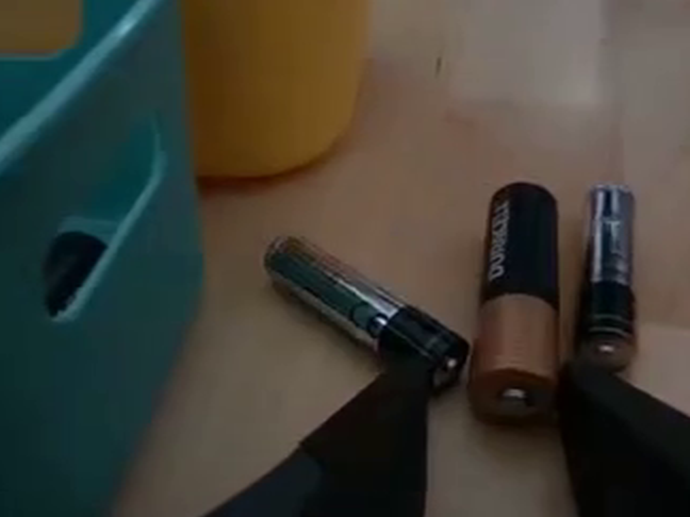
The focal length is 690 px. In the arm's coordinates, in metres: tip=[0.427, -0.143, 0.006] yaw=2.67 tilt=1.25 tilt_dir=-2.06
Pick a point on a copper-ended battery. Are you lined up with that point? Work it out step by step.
Copper-ended battery: at (516, 294)
Spot straight below the gripper: (492, 389)
Gap right in the picture ≈ 0.004 m
Gap up in the picture ≈ 0.013 m
Picture right, in the arm's axes = (cos(yaw), sin(yaw)) = (cos(2.67), sin(2.67)) = (-0.891, 0.454)
Picture up, in the arm's axes = (-sin(yaw), cos(yaw)) = (-0.454, -0.891)
Move = gap right * picture right + gap up * picture up = 0.004 * (-0.891, 0.454) + 0.013 * (-0.454, -0.891) = (-0.009, -0.010) m
New position = tip + move = (0.427, -0.143) + (-0.009, -0.010) = (0.418, -0.153) m
Distance to move = sqrt((-0.009)^2 + (-0.010)^2) = 0.013 m
Lined up (within 0.02 m)? 0.013 < 0.02, so yes
